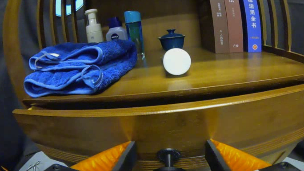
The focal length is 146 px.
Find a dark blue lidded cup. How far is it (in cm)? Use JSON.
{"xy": [171, 39], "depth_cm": 34.6}
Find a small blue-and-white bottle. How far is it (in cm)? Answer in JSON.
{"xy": [116, 30], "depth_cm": 34.6}
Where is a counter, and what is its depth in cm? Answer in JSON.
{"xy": [238, 73], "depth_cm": 17.8}
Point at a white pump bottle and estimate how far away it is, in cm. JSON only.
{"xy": [93, 26], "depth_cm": 32.0}
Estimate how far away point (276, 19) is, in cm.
23.8
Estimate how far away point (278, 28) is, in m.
0.246
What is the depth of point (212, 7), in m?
0.272
